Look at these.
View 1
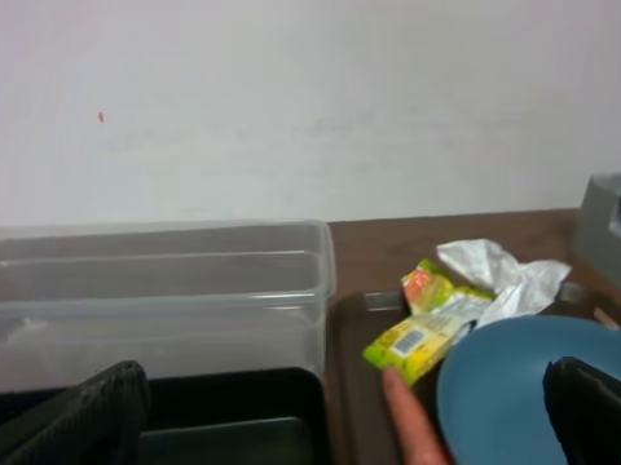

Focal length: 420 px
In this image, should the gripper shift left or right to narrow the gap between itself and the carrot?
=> Right.
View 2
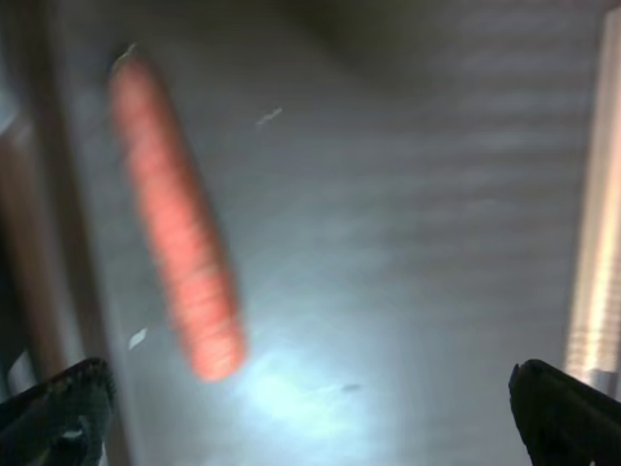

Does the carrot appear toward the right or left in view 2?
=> Left.
